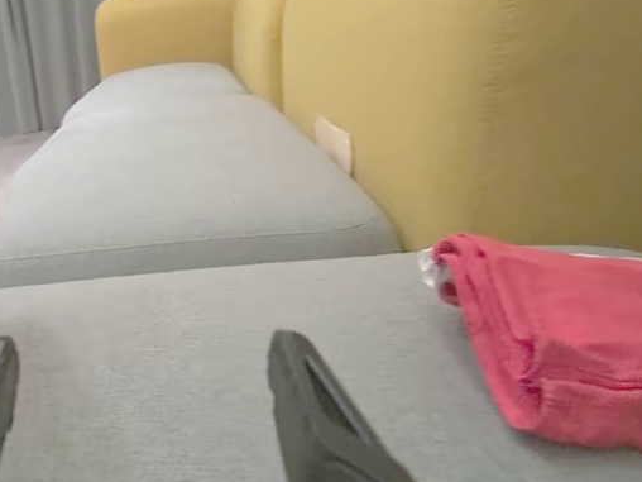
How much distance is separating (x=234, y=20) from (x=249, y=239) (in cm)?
232.1

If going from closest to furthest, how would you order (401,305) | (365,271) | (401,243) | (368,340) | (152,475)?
(152,475), (368,340), (401,305), (365,271), (401,243)

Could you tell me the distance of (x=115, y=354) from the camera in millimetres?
349

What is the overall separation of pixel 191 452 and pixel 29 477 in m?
0.075

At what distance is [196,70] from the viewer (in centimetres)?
245.7

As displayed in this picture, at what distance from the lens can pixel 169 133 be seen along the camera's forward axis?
3.693ft

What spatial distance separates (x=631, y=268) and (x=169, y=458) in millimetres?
271

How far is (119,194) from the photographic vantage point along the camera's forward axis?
774 mm

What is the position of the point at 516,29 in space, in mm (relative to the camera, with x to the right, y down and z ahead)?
(164, -184, 638)

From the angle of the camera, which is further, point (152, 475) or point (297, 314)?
point (297, 314)

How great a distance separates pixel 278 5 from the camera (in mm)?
1724

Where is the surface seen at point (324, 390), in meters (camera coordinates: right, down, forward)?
(0.001, 0.023, 0.098)

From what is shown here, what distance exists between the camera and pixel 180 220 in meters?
0.717

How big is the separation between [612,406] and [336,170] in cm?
66.5

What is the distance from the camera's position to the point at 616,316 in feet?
1.104

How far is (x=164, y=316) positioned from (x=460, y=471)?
0.206 metres

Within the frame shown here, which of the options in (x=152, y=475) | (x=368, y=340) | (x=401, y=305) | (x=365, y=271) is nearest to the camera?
(x=152, y=475)

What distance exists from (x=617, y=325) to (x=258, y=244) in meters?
0.431

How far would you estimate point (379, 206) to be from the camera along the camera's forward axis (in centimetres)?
82.2

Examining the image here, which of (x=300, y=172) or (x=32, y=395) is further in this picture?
(x=300, y=172)

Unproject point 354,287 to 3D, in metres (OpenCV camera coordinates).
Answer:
(0.022, 0.034, 0.465)

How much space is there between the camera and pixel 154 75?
236.2cm

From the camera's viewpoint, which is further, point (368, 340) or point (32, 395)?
point (368, 340)
